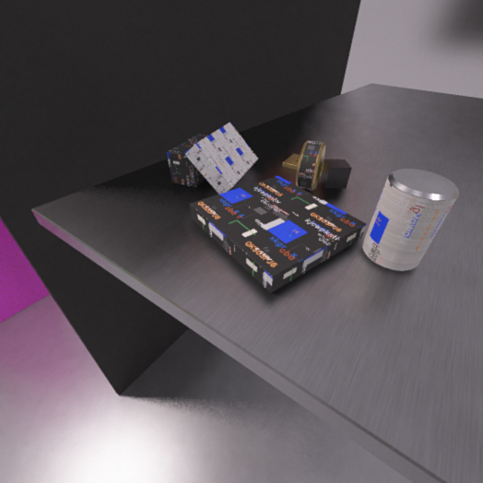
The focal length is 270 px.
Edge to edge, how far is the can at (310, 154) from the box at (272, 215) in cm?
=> 1.4 cm
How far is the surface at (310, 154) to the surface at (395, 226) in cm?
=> 20.7 cm
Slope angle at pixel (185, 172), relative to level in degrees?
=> 90 degrees
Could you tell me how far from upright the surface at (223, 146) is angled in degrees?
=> 44 degrees
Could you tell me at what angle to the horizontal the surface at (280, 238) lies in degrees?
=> 0 degrees
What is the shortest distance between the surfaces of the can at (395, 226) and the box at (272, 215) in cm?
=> 0.7 cm
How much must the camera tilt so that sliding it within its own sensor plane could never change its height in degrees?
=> 52 degrees
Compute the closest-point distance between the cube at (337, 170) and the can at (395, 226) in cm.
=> 15.9 cm
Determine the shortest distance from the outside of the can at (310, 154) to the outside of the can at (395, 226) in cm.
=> 13.7 cm
